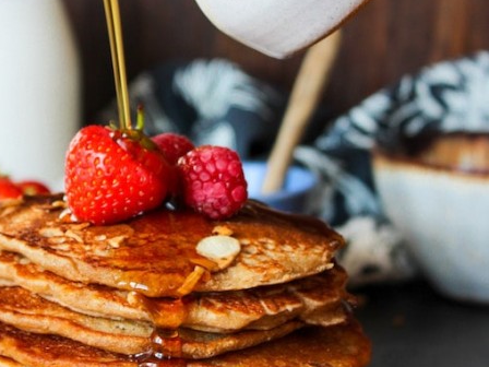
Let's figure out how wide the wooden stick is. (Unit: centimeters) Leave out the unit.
1.1
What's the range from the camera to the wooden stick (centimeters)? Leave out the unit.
81.8
